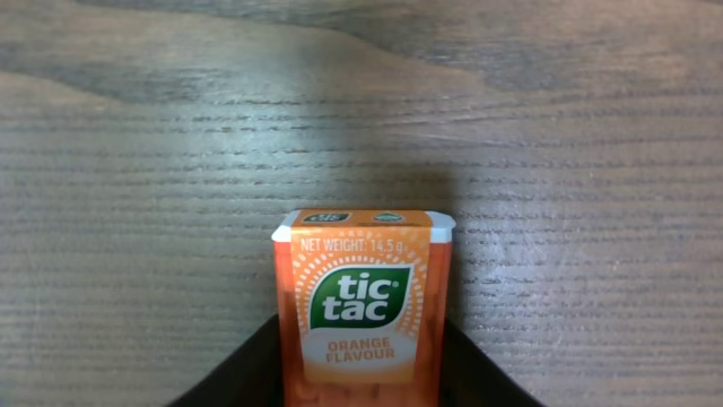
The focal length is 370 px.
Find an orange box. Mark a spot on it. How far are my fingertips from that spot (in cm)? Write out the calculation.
Where the fingertips would meet: pixel (354, 340), depth ≈ 9.6 cm
Orange box: pixel (363, 259), depth ≈ 7.5 cm
Ahead = object depth − fingertip depth = 7.5 − 9.6 = -2.1 cm
Right of the fingertips ≈ 0.2 cm
Down from the fingertips ≈ -2.5 cm
Distance = √(ahead² + right² + down²) = √((-2.1)² + 0.2² + (-2.5)²) = 3.3 cm
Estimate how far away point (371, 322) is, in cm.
7.7
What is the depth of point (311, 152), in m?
0.09
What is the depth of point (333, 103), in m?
0.08
